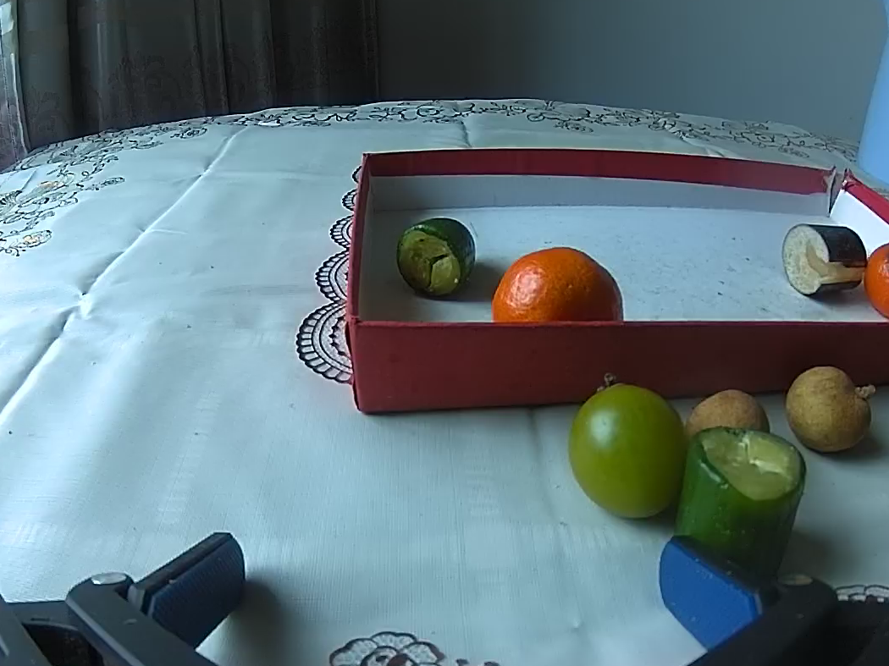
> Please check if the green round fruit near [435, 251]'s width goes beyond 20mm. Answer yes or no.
Yes.
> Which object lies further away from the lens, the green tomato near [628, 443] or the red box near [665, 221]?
The red box, it's more distant.
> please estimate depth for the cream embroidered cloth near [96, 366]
Roughly 22.7cm from the viewpoint.
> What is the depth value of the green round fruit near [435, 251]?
It's roughly 25.5cm from the lens.
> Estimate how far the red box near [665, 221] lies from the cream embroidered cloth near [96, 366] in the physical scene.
Best guess: 30.6cm.
